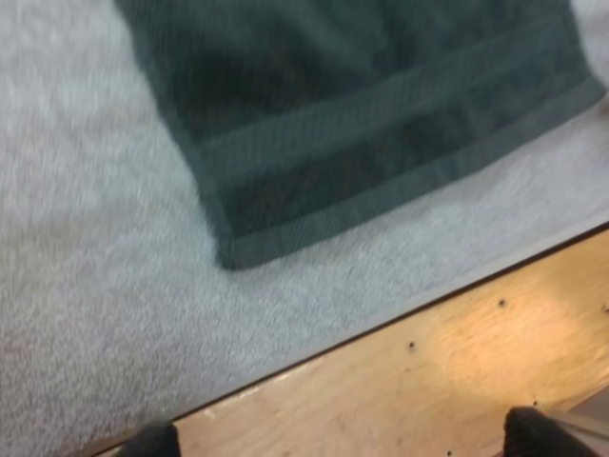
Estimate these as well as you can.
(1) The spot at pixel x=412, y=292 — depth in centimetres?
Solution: Roughly 36.1 cm.
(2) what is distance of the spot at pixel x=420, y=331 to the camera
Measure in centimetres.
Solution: Roughly 35.8 cm.
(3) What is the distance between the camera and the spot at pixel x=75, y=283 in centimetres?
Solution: Roughly 29.7 cm.
